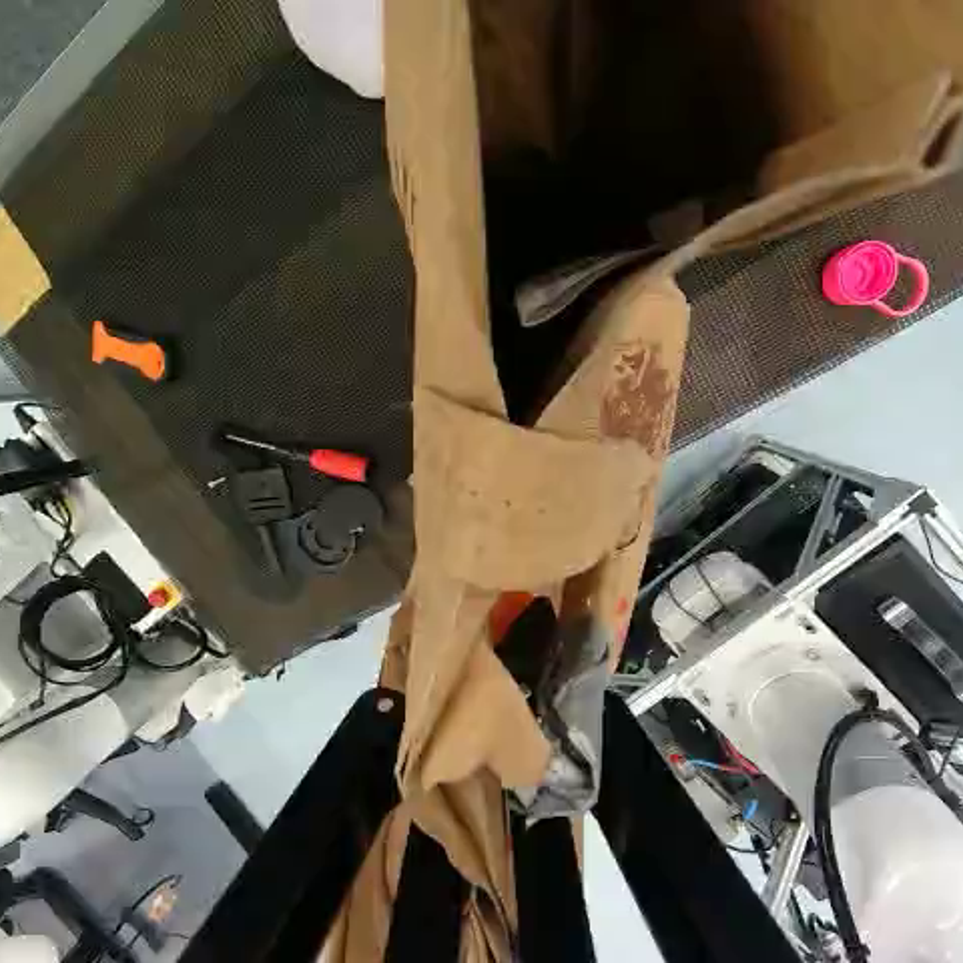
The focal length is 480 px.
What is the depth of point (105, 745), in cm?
68.3
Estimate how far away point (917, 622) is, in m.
0.604
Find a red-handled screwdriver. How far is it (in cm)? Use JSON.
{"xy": [340, 462], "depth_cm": 50.5}
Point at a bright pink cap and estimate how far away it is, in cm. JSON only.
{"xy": [865, 273], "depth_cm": 39.9}
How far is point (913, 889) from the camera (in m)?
0.362
